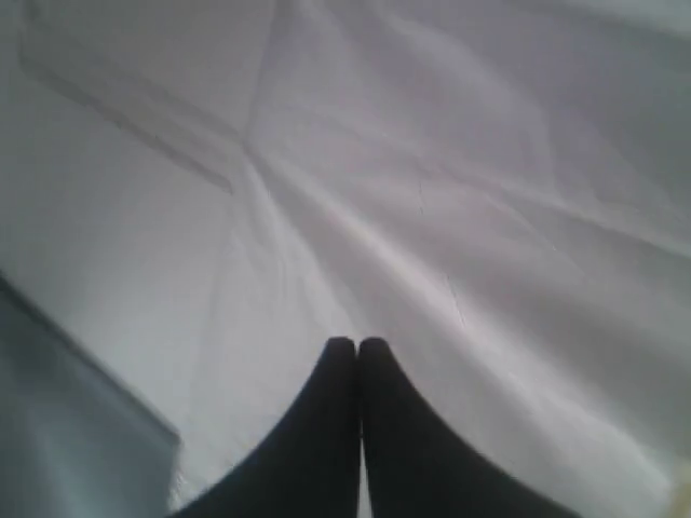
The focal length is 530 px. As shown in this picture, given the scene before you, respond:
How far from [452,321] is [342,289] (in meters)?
0.184

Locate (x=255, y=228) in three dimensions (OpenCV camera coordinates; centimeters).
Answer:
(-15.3, -1.9, 91.6)

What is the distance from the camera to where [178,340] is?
98.7 centimetres

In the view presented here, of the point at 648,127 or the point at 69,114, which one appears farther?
the point at 69,114

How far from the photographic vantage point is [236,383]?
3.090 feet

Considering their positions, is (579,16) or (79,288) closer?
(579,16)

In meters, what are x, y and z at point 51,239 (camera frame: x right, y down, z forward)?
(-0.590, 0.000, 1.082)

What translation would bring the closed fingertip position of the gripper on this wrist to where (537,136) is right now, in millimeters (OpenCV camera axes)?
(269, -175, 624)

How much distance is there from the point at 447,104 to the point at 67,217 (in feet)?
2.520

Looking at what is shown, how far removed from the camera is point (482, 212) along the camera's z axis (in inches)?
30.74

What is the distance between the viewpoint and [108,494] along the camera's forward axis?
104.3cm

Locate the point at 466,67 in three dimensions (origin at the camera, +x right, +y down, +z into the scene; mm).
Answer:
(177, -248, 770)

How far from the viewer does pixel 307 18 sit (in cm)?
85.4

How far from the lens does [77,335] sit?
3.524ft

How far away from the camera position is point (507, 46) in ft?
2.450

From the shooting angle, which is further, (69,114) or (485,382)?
(69,114)

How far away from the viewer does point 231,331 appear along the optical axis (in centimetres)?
94.2

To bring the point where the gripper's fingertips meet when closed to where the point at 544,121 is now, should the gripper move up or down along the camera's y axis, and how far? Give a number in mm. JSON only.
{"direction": "up", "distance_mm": 195}

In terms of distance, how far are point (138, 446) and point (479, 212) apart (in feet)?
2.529

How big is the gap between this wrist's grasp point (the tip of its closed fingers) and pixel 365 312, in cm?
74.5

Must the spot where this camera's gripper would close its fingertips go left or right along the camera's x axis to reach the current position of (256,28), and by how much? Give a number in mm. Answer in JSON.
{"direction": "left", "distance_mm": 145}

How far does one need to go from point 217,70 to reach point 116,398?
0.652 m

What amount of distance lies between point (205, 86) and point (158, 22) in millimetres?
147

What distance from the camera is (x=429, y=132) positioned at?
0.798m

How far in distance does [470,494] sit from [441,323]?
2.509 ft
